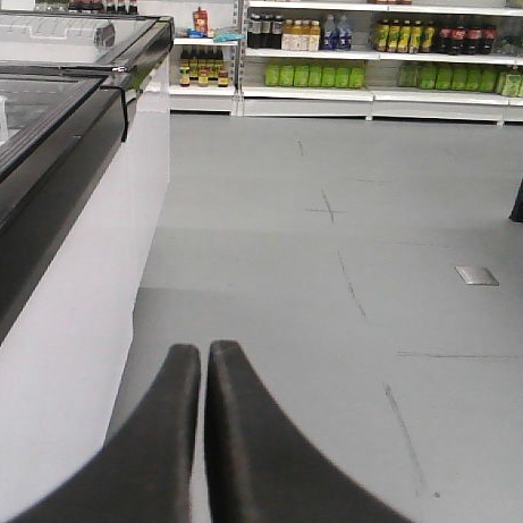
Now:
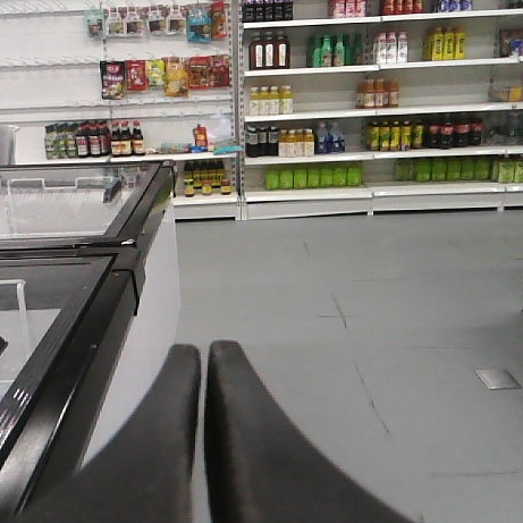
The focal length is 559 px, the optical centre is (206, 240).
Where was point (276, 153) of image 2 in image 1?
[278, 46]
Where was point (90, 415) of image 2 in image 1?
[71, 200]
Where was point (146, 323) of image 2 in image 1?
[133, 169]
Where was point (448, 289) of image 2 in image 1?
[438, 193]
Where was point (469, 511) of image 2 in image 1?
[434, 385]
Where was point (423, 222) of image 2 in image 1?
[421, 131]
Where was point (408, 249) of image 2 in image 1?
[403, 154]
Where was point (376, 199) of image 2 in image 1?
[376, 103]
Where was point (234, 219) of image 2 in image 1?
[229, 114]
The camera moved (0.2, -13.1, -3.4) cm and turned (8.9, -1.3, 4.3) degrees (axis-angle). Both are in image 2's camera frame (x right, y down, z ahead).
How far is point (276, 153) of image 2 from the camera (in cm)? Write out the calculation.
Same point in image 1: (278, 46)
Lens distortion: small
Without the rotation = (278, 46) rotated by (-8.9, 1.3, -4.3) degrees = (277, 134)
Shift in y = 134 - 153 = -19 px
Pixels from centre = 134 - 240 = -106 px
Depth = (focal length · move down - pixels from centre · move ahead) / shift = (559 · (-13.1) - (-106) · (-3.4)) / (-19) = (-7322.9 - 360.4) / (-19) = -7683.3 / (-19) = 404.4 cm
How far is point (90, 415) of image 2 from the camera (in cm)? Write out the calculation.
Same point in image 1: (71, 200)
Lens distortion: small
Without the rotation = (71, 200) rotated by (-8.9, 1.3, -4.3) degrees = (85, 297)
Shift in y = 297 - 415 = -118 px
Pixels from centre = 297 - 240 = 57 px
Depth = (focal length · move down - pixels from centre · move ahead) / shift = (559 · (-13.1) - 57 · (-3.4)) / (-118) = (-7322.9 - (-193.8)) / (-118) = -7129.1 / (-118) = 60.4 cm
